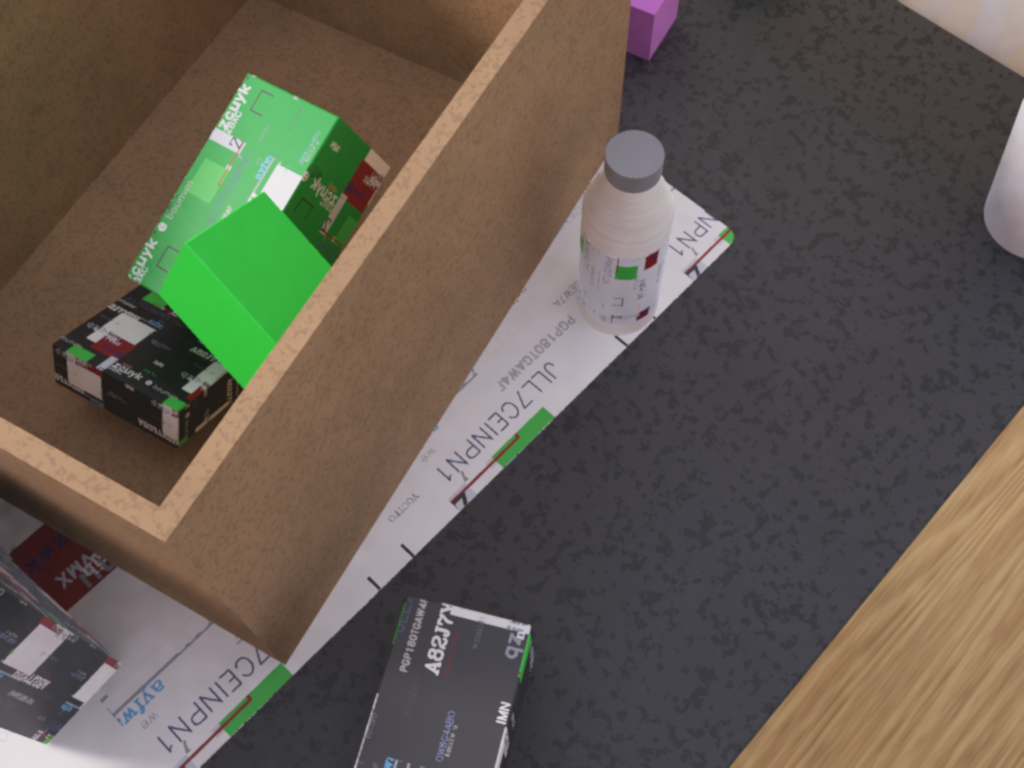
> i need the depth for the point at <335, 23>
80.5 cm
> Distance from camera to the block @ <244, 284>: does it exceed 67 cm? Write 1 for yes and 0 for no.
0
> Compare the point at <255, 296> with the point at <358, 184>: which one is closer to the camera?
The point at <255, 296>
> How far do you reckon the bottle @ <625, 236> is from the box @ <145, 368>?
27.7 cm
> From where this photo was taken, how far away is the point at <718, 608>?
63.0 cm
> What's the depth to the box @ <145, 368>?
64.0 cm
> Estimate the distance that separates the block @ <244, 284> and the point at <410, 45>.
31.3 cm
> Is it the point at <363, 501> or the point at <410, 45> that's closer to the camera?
The point at <363, 501>
